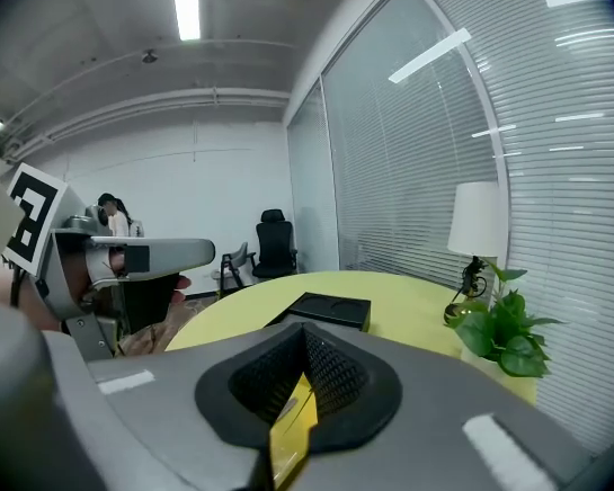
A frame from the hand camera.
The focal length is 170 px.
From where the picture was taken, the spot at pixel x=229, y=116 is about 2.06 m away.
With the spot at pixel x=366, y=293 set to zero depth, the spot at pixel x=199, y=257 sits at -0.53 m.
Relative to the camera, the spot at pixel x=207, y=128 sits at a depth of 1.99 m.
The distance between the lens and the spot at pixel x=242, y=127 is 2.14 m.
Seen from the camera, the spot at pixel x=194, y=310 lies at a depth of 1.92 m.
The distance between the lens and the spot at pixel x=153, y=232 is 1.95 m.
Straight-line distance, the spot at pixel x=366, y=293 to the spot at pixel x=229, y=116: 2.94 m.
